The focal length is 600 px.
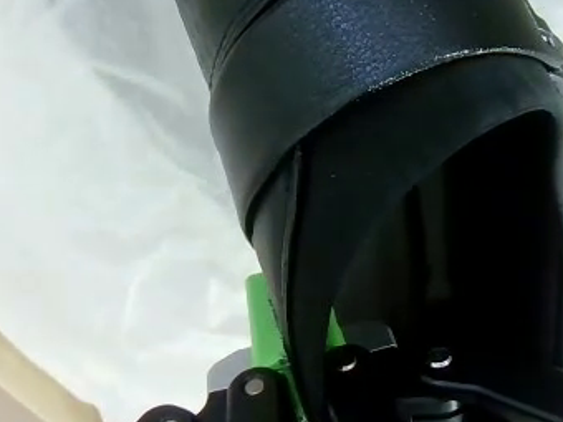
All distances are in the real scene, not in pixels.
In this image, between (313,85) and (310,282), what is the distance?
3.4 centimetres

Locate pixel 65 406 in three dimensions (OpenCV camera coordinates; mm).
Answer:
(-143, 135, 373)

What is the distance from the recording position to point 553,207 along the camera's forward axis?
11.9cm

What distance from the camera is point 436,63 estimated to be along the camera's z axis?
0.093m

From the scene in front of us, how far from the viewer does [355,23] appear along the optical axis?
3.80 inches

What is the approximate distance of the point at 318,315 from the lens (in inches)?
4.24

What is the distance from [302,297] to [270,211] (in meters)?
0.017

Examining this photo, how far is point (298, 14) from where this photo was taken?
0.101 meters

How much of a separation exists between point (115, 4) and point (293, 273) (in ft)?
0.601

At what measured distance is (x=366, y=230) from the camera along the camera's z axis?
10.1 cm

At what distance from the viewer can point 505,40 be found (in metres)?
0.096

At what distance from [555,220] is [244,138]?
0.225 ft

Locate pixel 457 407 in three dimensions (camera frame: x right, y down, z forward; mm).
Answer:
(33, 37, 105)

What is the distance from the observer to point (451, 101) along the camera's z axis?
0.306 ft

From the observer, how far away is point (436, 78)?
0.093 m

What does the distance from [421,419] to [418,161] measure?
5.0 cm

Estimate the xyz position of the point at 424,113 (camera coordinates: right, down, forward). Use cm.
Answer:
(2.3, -1.5, 9.4)
